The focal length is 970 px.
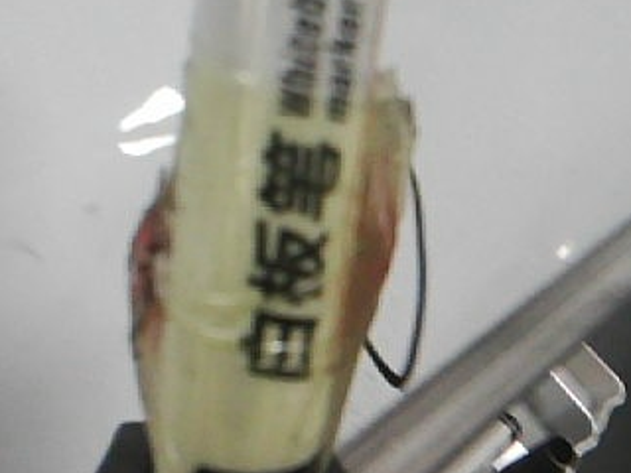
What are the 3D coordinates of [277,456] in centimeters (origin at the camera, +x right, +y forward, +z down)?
(-0.3, 8.7, 2.0)

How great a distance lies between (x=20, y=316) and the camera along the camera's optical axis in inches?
6.19

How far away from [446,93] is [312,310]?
0.16 m

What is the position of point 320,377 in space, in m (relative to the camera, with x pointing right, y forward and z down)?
(0.000, 0.086, 0.012)

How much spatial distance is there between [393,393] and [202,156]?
0.15 m

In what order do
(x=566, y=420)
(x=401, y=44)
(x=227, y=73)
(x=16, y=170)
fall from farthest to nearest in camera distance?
(x=566, y=420)
(x=401, y=44)
(x=16, y=170)
(x=227, y=73)

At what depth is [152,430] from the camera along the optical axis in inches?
3.57

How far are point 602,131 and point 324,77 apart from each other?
0.22 meters

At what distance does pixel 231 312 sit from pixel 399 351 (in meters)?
0.15

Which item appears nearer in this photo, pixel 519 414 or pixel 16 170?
pixel 16 170

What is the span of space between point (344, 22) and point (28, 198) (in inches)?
3.80

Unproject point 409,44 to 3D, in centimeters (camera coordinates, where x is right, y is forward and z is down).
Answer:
(2.1, 22.3, -4.4)

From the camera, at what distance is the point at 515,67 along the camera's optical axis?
9.89 inches

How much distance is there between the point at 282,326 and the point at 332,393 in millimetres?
10

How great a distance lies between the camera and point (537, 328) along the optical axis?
0.26 meters

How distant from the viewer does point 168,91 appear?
17.7 cm

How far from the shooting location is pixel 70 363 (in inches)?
6.45

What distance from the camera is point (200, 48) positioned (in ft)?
0.25

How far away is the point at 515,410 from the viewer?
24.5 centimetres

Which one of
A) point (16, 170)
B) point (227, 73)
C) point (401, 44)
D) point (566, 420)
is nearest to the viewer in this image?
point (227, 73)

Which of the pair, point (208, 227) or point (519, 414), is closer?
point (208, 227)

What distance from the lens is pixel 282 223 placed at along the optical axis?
0.08 m

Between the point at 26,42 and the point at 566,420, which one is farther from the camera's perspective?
the point at 566,420
